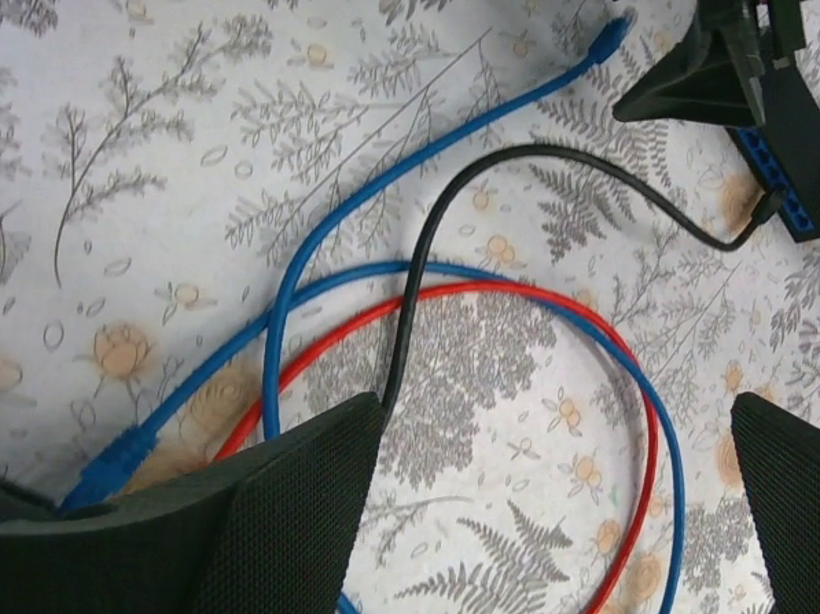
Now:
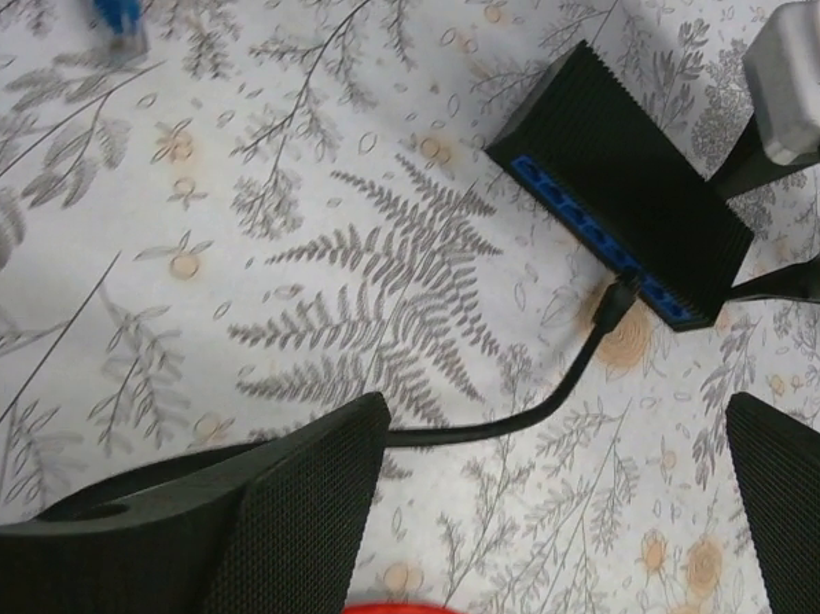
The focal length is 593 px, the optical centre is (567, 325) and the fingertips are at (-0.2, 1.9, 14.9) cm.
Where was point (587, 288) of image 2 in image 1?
[732, 174]
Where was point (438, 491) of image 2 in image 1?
[617, 257]
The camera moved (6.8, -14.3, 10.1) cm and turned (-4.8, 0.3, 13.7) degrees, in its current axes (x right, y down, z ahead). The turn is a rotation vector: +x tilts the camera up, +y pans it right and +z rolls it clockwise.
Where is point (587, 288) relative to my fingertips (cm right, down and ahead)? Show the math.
In image 1: (732, 174)
Lens distortion: small
Without the rotation = (732, 174) rotated by (4.8, -0.3, -13.7) degrees = (686, 85)
Disparity in y = 85 − 288 = -203 px
Pixels from centre = 85 − 325 = -240 px
Depth = (focal length × move down − pixels from centre × move ahead) / disparity = (593 × (-14.3) − (-240) × 10.1) / (-203) = (-8479.9 − (-2424)) / (-203) = -6055.9 / (-203) = 29.8 cm
Right of the camera = (x − centre x) × depth / focal length = (587 − 567) × 29.8 / 593 = 1.0 cm
Down from the camera = (y − centre y) × depth / focal length = (288 − 325) × 29.8 / 593 = -1.9 cm
Offset = (right, down, depth) − fingertips = (1.0, -1.9, 29.8) − (-0.2, 1.9, 14.9) = (1.2, -3.8, 14.9) cm
Between the fingers? no
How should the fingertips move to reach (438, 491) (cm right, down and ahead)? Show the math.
In image 1: (617, 257)
Lens distortion: small
Without the rotation = (617, 257) rotated by (4.8, -0.3, -13.7) degrees = (591, 197)
Disparity in y = 197 − 491 = -294 px
Pixels from centre = 197 − 325 = -128 px
Depth = (focal length × move down − pixels from centre × move ahead) / disparity = (593 × (-14.3) − (-128) × 10.1) / (-294) = (-8479.9 − (-1292.8)) / (-294) = -7187.1 / (-294) = 24.4 cm
Right of the camera = (x − centre x) × depth / focal length = (438 − 567) × 24.4 / 593 = -5.3 cm
Down from the camera = (y − centre y) × depth / focal length = (491 − 325) × 24.4 / 593 = 6.8 cm
Offset = (right, down, depth) − fingertips = (-5.3, 6.8, 24.4) − (-0.2, 1.9, 14.9) = (-5.1, 4.9, 9.5) cm
Between the fingers? no
